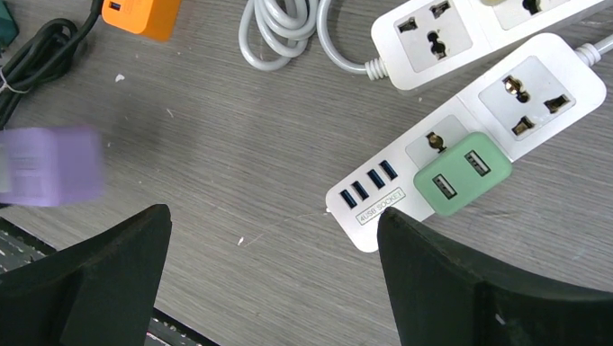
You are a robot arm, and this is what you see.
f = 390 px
- depth of pixel (479, 110): 0.223 metres
- point-to-point distance pixel (209, 127)–pixel (265, 99): 0.054 metres
- pixel (265, 99) distance from lens: 0.296 metres
- pixel (509, 343) ↔ pixel (479, 110) distance: 0.179 metres
